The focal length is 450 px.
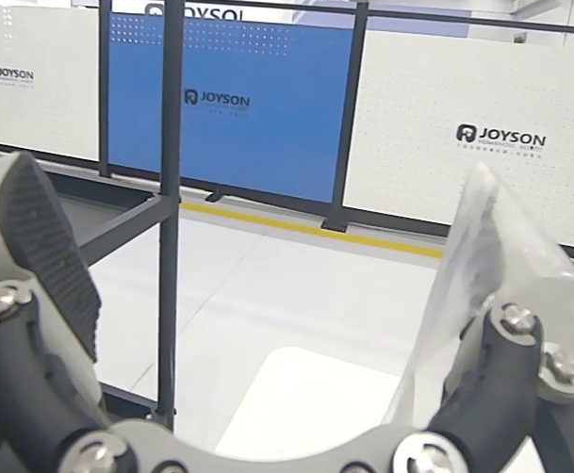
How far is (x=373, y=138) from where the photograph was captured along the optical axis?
228.7 centimetres

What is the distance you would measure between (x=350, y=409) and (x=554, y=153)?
2092 millimetres

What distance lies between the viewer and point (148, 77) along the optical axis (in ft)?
7.992

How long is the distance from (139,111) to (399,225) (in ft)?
5.266

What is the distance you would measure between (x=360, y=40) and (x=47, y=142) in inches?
80.07

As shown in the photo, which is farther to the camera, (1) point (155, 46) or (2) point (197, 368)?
(1) point (155, 46)

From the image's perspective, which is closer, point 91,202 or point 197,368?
point 91,202

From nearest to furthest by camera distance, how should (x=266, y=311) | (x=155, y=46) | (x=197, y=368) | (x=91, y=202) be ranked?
(x=91, y=202), (x=197, y=368), (x=266, y=311), (x=155, y=46)

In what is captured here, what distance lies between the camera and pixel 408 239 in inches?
98.41

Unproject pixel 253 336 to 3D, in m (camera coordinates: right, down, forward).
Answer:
(-0.114, 0.336, 1.582)

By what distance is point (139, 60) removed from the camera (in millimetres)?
2409

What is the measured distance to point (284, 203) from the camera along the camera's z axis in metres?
2.547

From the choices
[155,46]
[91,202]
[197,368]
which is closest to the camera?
[91,202]

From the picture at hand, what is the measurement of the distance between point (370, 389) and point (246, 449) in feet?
0.515

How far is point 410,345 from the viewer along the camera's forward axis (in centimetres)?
163.0

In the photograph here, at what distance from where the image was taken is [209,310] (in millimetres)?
1694

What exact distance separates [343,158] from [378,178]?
0.207 metres

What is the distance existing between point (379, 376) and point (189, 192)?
237.4 cm

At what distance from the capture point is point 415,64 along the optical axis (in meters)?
2.102

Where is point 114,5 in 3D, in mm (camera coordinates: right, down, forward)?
(-1000, -1332, 2389)

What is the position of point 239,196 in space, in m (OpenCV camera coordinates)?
(-0.268, -0.230, 2.604)

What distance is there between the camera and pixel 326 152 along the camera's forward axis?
2.372 metres

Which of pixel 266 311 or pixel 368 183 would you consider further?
pixel 368 183
